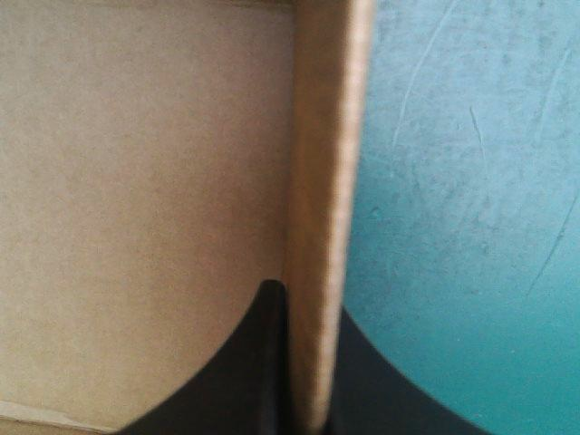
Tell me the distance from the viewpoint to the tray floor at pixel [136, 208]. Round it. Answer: 6 in
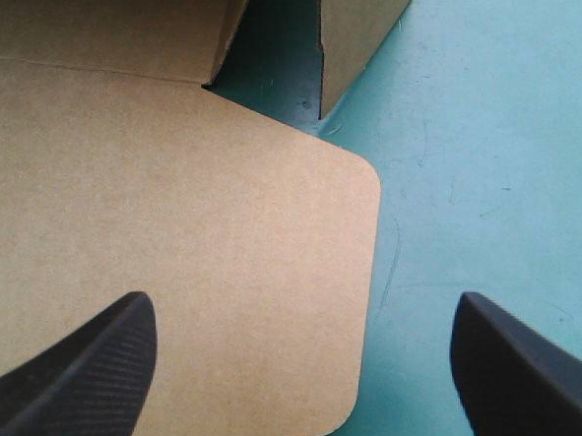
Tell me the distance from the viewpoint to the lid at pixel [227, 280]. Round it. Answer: 9 in
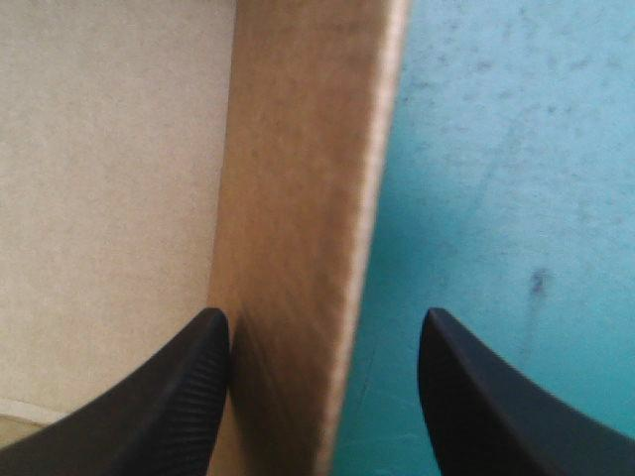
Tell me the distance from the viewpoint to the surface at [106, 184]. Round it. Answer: 7 in
